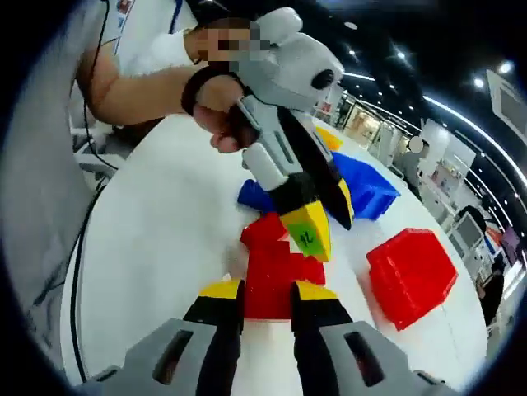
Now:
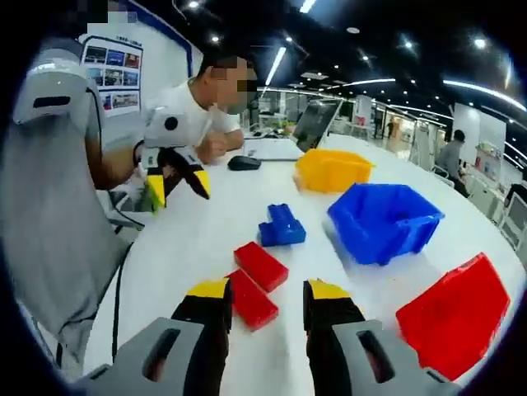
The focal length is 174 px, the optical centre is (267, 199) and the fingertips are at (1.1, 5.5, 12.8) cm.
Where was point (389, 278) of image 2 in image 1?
[354, 232]
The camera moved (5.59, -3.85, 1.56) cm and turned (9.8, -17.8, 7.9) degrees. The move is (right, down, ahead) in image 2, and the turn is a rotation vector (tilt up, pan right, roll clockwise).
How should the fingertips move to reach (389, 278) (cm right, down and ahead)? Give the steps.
Same point in image 1: (354, 232)
Lens distortion: too large to triangulate
Depth by eye ~ 17.3 cm
Right of the camera ~ 16.3 cm
Down from the camera ~ 10.6 cm
From the fingertips = (right, down, depth) - fingertips = (16.3, 10.6, 17.3) - (1.1, 5.5, 12.8) = (15.2, 5.1, 4.5) cm
Between the fingers? no
